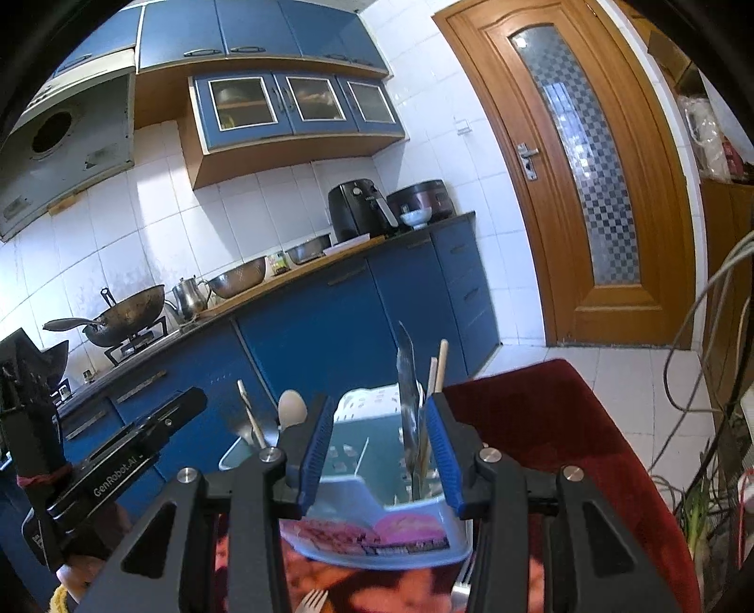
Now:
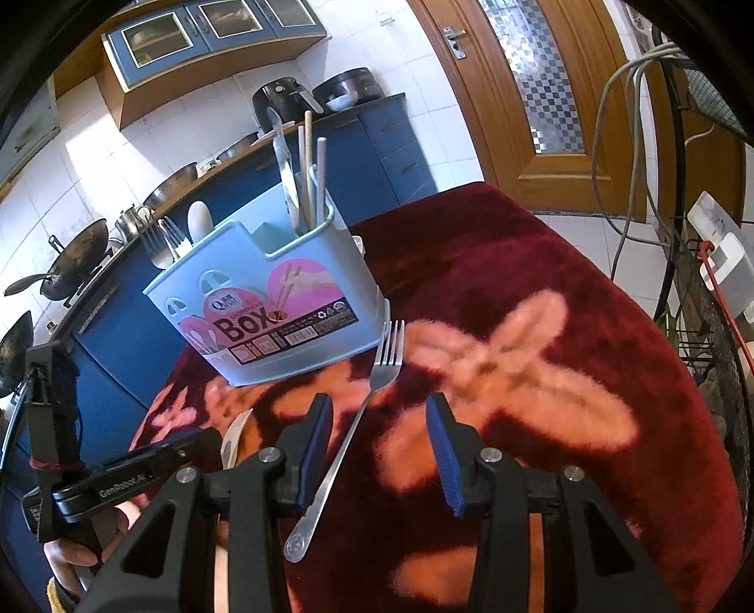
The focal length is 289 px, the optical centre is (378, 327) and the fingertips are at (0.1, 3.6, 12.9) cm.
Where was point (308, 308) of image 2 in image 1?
[409, 539]
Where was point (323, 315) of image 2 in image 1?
[421, 544]
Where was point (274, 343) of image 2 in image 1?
[363, 550]
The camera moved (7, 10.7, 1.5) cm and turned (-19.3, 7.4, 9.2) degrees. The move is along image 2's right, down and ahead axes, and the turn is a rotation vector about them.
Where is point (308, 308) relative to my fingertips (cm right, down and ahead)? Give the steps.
Match in image 1: (409, 539)
Lens distortion: too large to triangulate
Depth by eye ≈ 21.1 cm
Right of the camera = (x − centre x) × depth / focal length = (308 − 378) × 21.1 / 289 = -5.1 cm
Down from the camera = (y − centre y) × depth / focal length = (308 − 327) × 21.1 / 289 = -1.4 cm
From the fingertips = (right, down, depth) − fingertips = (-5.1, -1.4, 21.1) − (0.1, 3.6, 12.9) = (-5.2, -5.0, 8.2) cm
Between the fingers? no
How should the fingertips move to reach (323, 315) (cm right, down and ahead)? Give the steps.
Match in image 1: (421, 544)
Lens distortion: too large to triangulate
Depth by eye ≈ 21.7 cm
Right of the camera = (x − centre x) × depth / focal length = (323 − 378) × 21.7 / 289 = -4.1 cm
Down from the camera = (y − centre y) × depth / focal length = (315 − 327) × 21.7 / 289 = -0.9 cm
From the fingertips = (right, down, depth) − fingertips = (-4.1, -0.9, 21.7) − (0.1, 3.6, 12.9) = (-4.2, -4.5, 8.8) cm
Between the fingers? no
